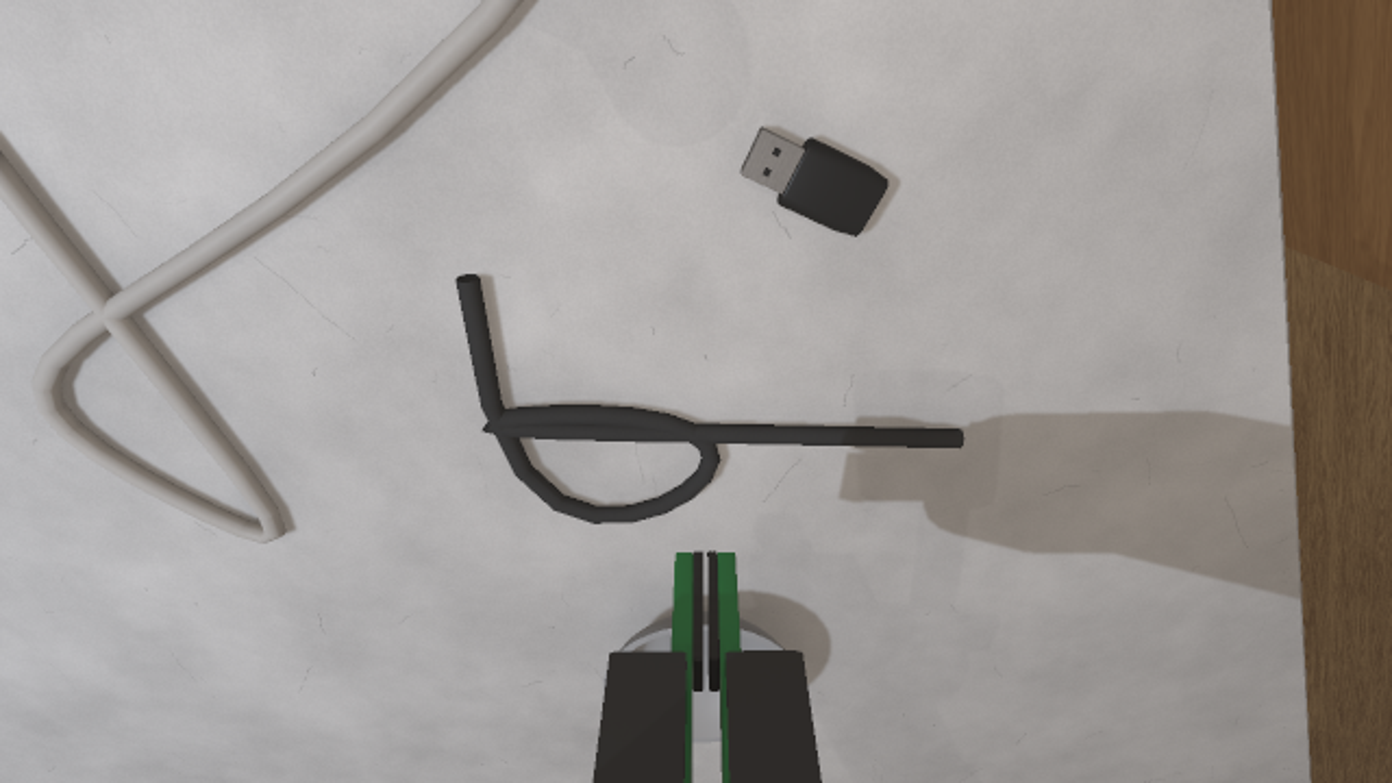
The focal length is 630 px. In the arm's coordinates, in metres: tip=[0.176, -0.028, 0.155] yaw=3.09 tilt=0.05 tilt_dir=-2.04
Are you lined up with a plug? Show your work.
Plug: pixel (816, 181)
Going straight down, the gripper lands at: (700, 402)
Gap right in the picture ≈ 0.030 m
Gap up in the picture ≈ 0.071 m
Picture right, in the arm's axes = (cos(yaw), sin(yaw)) = (cos(3.09), sin(3.09)) = (-0.999, 0.052)
Picture up, in the arm's axes = (-sin(yaw), cos(yaw)) = (-0.052, -0.999)
Move = gap right * picture right + gap up * picture up = 0.030 * (-0.999, 0.052) + 0.071 * (-0.052, -0.999) = (-0.034, -0.069) m
New position = tip + move = (0.176, -0.028) + (-0.034, -0.069) = (0.142, -0.097) m
Length of the move = sqrt((-0.034)^2 + (-0.069)^2) = 0.077 m
Lined up (within 0.02 m)? 0.077 >= 0.02, so no
